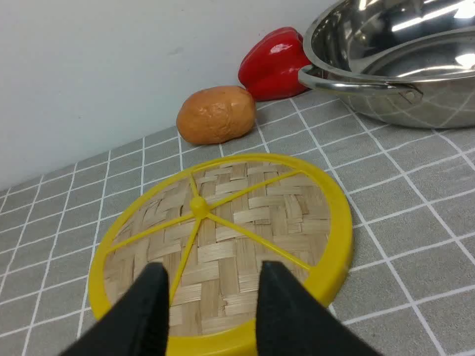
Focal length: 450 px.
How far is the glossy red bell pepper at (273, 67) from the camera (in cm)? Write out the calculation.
Actual size: about 7.2 cm
Endpoints: (264, 37), (283, 98)
Size in pixels = sqrt((283 - 264)^2 + (98 - 37)^2) = 64 px
Distance = focal length * actual size / size in pixels = 450 * 7.2 / 64 = 50.6 cm
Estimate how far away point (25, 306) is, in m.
0.391
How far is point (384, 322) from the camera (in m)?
0.270
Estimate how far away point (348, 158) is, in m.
0.401
